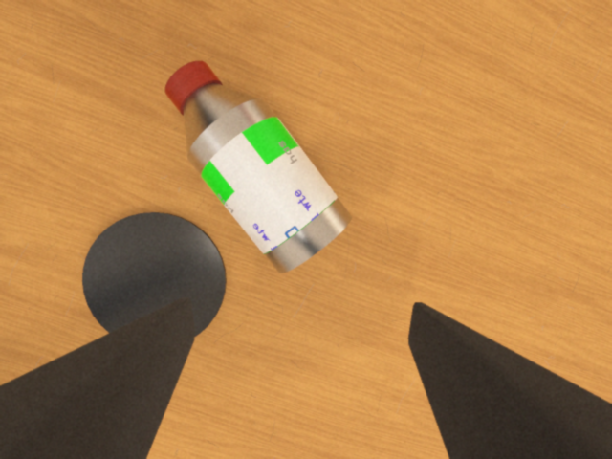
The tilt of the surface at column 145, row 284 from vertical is 90 deg.
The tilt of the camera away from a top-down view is 6 deg.
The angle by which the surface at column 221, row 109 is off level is 34 deg.
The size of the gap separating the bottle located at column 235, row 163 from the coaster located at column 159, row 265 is 0.032 m.
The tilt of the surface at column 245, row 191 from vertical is 65 deg.
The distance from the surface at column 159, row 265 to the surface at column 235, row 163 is 0.103 m.
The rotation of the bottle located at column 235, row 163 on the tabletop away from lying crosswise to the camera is 52 deg.
